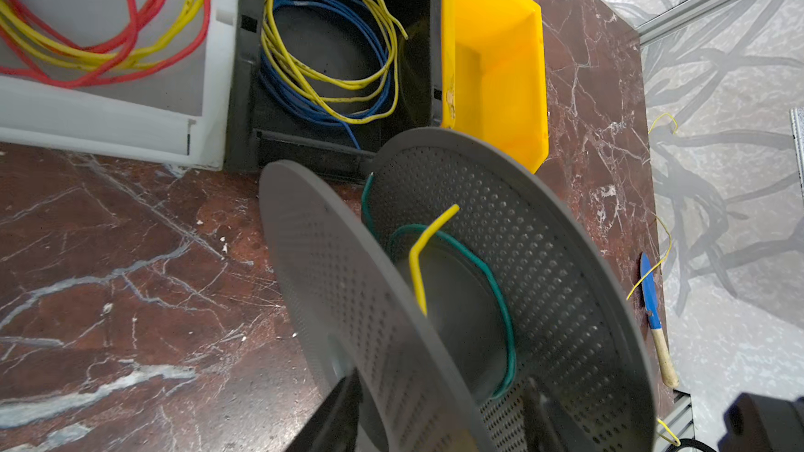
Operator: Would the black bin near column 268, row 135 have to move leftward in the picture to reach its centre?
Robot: no
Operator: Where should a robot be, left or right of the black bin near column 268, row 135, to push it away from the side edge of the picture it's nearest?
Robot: left
